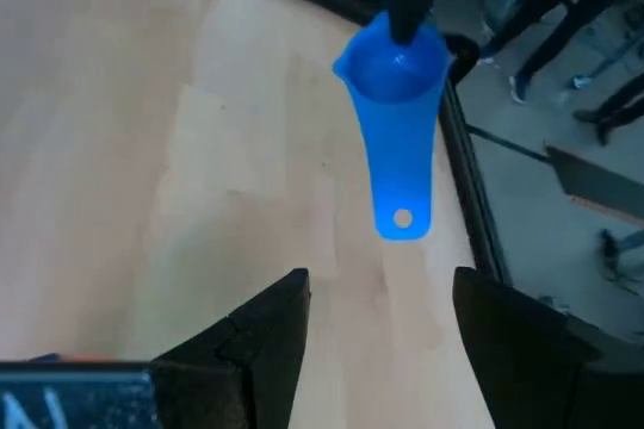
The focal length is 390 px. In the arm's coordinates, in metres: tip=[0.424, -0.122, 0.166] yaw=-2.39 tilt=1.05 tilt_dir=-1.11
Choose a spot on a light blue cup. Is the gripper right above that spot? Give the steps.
Light blue cup: at (392, 75)
Where the gripper would land: (232, 393)
Error right in the image: about 0.028 m
Error up in the image: about 0.145 m
Image right, in the arm's axes = (cos(yaw), sin(yaw)) = (cos(-2.39), sin(-2.39)) = (-0.731, -0.683)
Image up, in the arm's axes = (-sin(yaw), cos(yaw)) = (0.683, -0.731)
Move = error right * image right + error up * image up = 0.028 * (-0.731, -0.683) + 0.145 * (0.683, -0.731) = (0.079, -0.125) m
New position = tip + move = (0.424, -0.122) + (0.079, -0.125) = (0.503, -0.247) m
Distance to move = sqrt(0.079^2 + (-0.125)^2) = 0.148 m
Lined up (within 0.02 m)? 0.148 >= 0.02, so no
